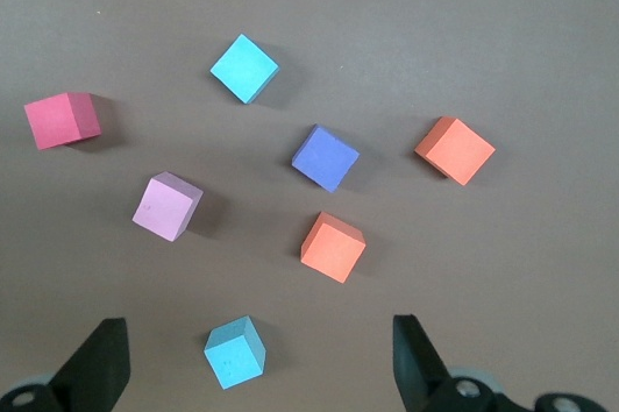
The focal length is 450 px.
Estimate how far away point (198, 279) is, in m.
0.641
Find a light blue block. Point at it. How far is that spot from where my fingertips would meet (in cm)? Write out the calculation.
Where the fingertips would meet: pixel (261, 321), depth ≈ 16.4 cm
Light blue block: pixel (235, 350), depth ≈ 59.2 cm
Ahead = object depth − fingertip depth = 59.2 − 16.4 = 42.8 cm
Right of the fingertips ≈ -6.2 cm
Down from the fingertips ≈ 19.5 cm
Total distance = √(ahead² + right² + down²) = √(42.8² + (-6.2)² + 19.5²) = 47.4 cm
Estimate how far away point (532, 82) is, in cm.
58.4
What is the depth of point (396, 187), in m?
0.611
